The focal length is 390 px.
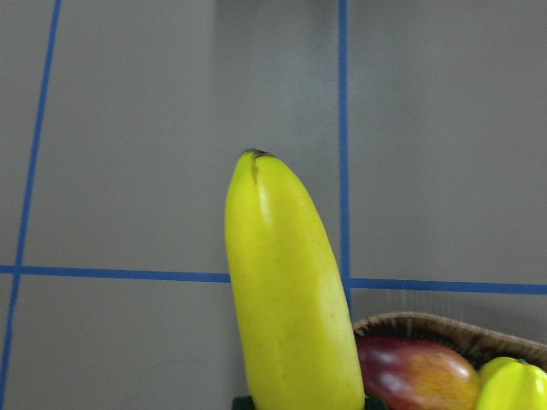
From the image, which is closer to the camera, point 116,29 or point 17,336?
point 17,336

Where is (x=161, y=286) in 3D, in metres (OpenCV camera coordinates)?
(-0.132, 0.097, 0.462)

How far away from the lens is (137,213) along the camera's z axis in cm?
48.3

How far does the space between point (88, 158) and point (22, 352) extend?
24.8cm

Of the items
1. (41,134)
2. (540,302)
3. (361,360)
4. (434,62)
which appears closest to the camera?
(361,360)

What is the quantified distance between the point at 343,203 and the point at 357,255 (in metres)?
0.061

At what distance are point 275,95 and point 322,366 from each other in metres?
0.400

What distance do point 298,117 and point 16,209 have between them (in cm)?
38.1

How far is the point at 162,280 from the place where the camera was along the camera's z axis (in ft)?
1.519

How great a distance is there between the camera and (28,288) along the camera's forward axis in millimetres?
486

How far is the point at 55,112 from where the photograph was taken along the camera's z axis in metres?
0.527

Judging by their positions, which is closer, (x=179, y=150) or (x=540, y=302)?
(x=540, y=302)

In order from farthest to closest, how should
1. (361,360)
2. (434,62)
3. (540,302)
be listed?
(434,62) → (540,302) → (361,360)

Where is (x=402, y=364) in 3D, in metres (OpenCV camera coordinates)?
(0.115, 0.144, 0.352)

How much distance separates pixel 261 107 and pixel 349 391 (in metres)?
0.396

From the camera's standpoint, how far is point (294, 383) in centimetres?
13.0

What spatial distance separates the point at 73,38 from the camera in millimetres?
545

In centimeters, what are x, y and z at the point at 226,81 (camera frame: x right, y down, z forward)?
(-6.0, -15.4, 49.8)

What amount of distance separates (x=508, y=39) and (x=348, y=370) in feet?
1.551

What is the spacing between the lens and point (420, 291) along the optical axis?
1.377 feet

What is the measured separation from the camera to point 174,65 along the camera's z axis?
0.514m

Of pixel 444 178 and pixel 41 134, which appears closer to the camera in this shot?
pixel 444 178

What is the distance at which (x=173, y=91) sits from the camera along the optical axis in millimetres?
507
